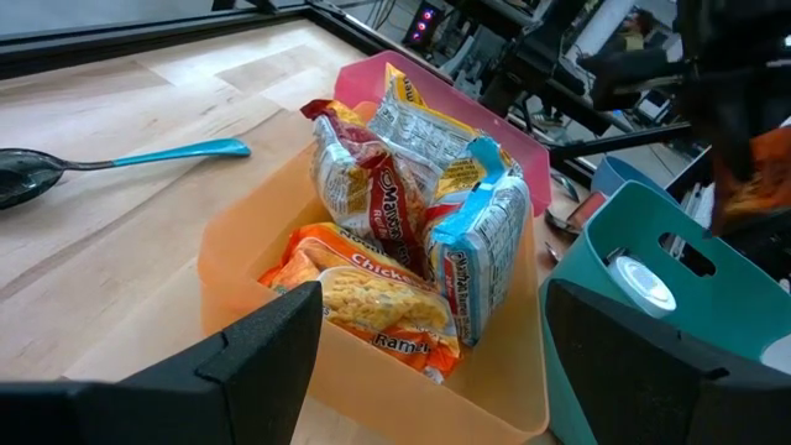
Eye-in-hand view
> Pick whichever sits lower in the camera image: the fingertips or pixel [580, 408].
Pixel [580, 408]
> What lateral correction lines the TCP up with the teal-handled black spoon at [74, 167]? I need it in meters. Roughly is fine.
Left 0.21 m
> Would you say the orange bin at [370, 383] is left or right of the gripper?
Left
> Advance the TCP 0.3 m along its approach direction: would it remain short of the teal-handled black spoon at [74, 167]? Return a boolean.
False
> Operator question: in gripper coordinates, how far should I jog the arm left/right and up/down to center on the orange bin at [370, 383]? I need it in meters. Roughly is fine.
Left 0.02 m, down 0.08 m
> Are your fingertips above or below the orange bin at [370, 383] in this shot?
Above
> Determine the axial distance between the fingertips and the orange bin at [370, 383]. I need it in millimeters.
Approx. 60 mm
